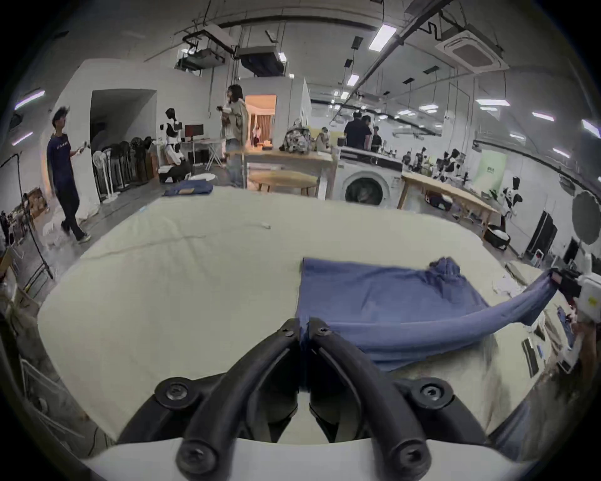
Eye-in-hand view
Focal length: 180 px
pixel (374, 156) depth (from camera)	128 cm
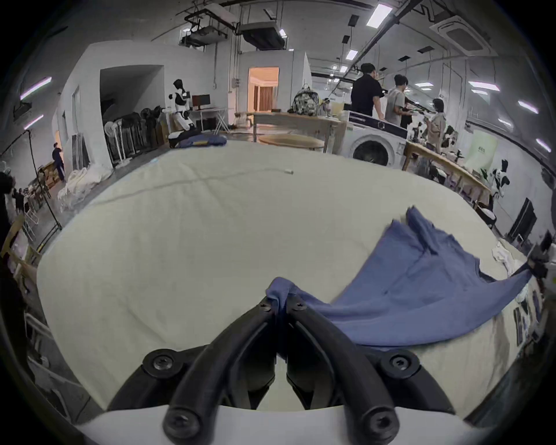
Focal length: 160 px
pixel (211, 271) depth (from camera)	24 cm
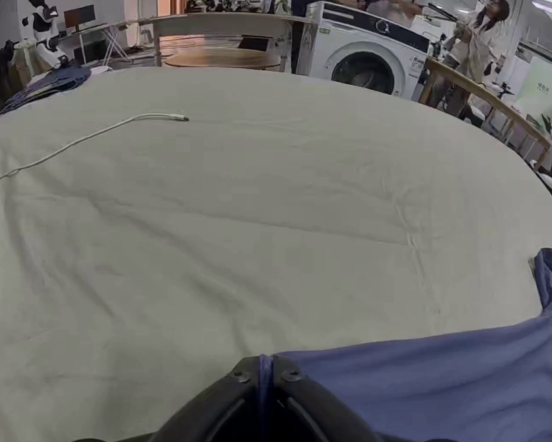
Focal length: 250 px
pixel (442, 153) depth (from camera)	44 cm
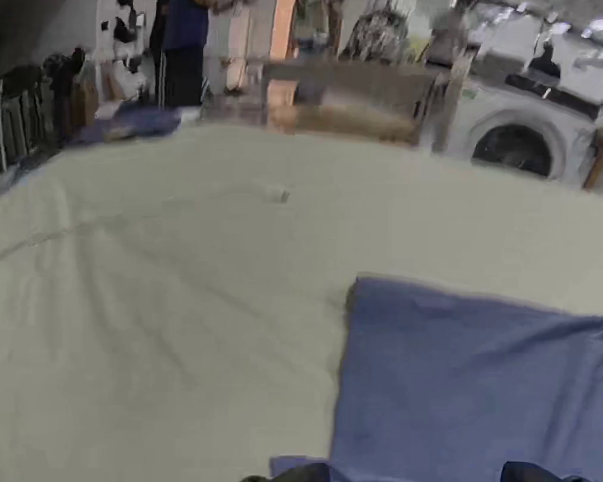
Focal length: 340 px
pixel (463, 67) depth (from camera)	112 cm
